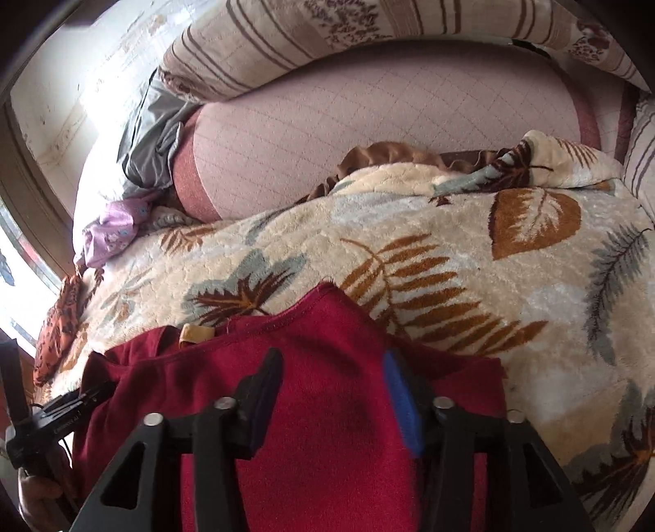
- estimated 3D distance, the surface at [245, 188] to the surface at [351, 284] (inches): 10
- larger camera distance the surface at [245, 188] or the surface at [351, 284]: surface at [245, 188]
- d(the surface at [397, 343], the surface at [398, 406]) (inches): 3
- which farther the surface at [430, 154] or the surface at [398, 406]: surface at [430, 154]
